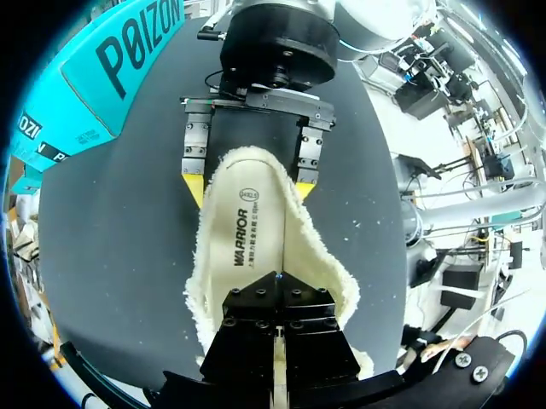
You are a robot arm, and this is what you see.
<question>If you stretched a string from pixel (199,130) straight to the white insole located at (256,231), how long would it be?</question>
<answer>9.8 cm.</answer>
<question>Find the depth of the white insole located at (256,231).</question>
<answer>15.5 cm.</answer>
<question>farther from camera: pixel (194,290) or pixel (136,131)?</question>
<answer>Pixel (136,131).</answer>
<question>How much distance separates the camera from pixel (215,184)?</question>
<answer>13.7 cm.</answer>
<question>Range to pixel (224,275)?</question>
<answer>14.6 cm.</answer>
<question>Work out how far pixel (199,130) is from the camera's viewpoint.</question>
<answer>12.5 cm.</answer>
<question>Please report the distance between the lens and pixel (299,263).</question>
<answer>13.1 cm.</answer>
